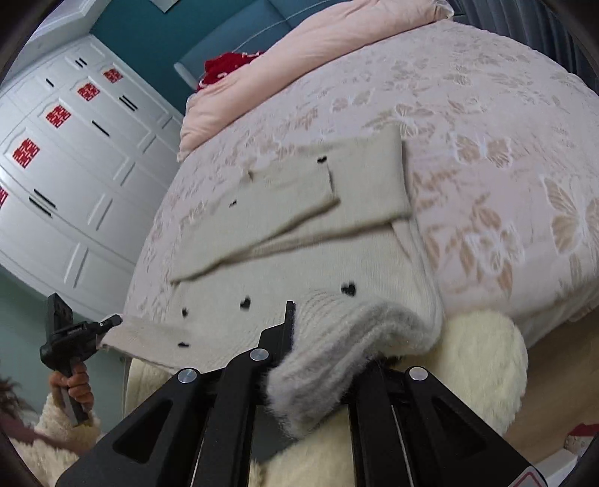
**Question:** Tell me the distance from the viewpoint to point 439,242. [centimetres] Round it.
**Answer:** roughly 23 cm

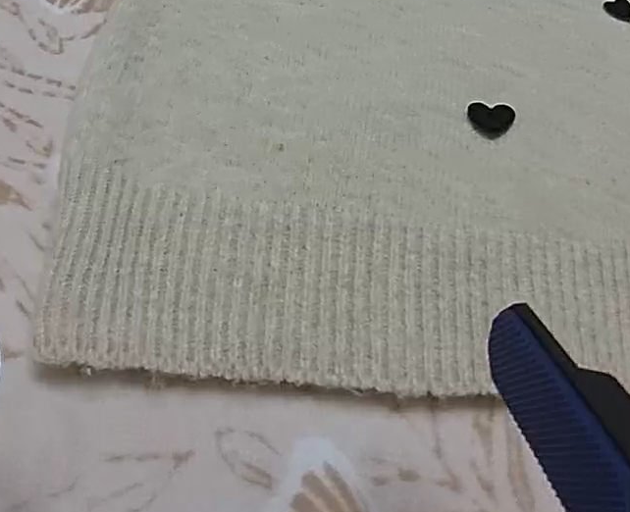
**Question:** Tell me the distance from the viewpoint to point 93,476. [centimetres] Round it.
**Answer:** roughly 16 cm

